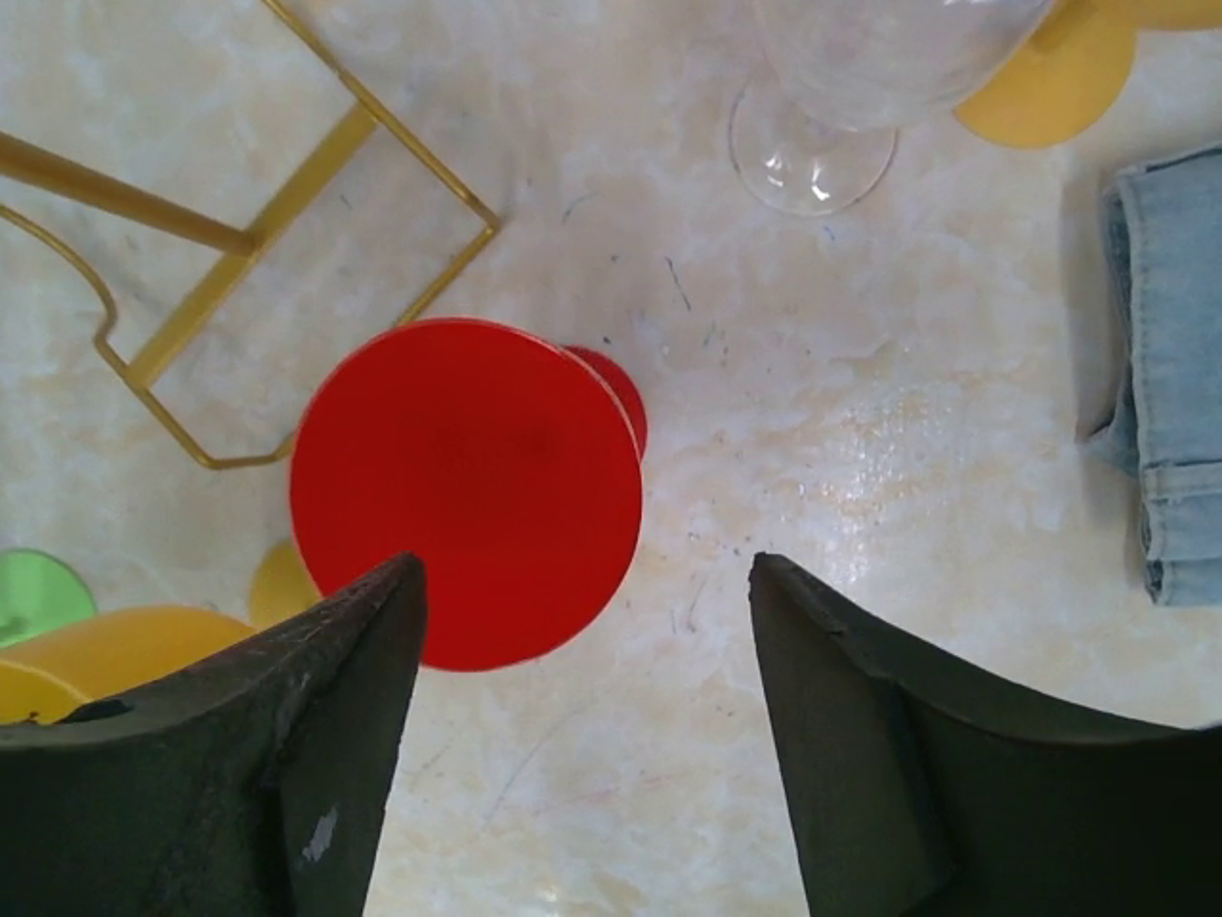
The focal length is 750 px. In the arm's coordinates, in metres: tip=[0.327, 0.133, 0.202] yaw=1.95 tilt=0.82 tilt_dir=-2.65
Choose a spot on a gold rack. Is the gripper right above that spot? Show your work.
Gold rack: at (358, 123)
Going straight down, the gripper lands at: (604, 547)
Gap right in the picture: about -0.108 m
Gap up in the picture: about 0.140 m
Picture right, in the arm's axes = (cos(yaw), sin(yaw)) = (cos(1.95), sin(1.95)) = (-0.370, 0.929)
Picture up, in the arm's axes = (-sin(yaw), cos(yaw)) = (-0.929, -0.370)
Move = gap right * picture right + gap up * picture up = -0.108 * (-0.370, 0.929) + 0.140 * (-0.929, -0.370) = (-0.090, -0.152) m
Target = tip + move = (0.327, 0.133) + (-0.090, -0.152) = (0.237, -0.019) m
Distance to move = sqrt((-0.090)^2 + (-0.152)^2) = 0.177 m
Lined up (within 0.02 m)? 0.177 >= 0.02, so no
